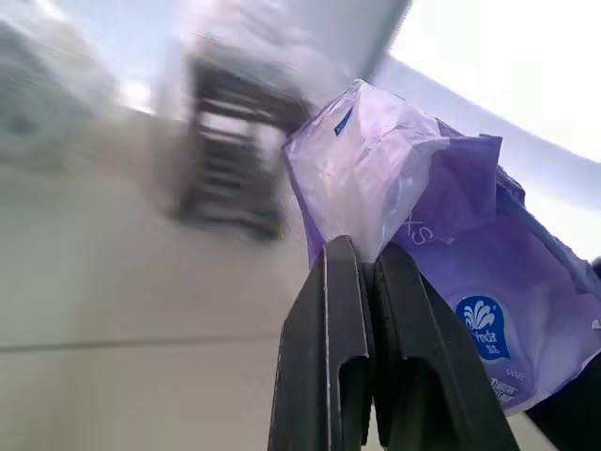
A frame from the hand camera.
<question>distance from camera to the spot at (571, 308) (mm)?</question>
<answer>103 mm or so.</answer>
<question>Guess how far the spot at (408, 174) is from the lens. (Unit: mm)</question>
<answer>That's 91 mm.</answer>
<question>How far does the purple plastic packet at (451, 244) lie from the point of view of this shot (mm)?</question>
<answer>About 105 mm.</answer>
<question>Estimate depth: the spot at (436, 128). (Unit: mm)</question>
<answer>Estimated at 106 mm.</answer>
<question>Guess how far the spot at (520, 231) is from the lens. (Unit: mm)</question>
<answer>Depth: 104 mm.</answer>
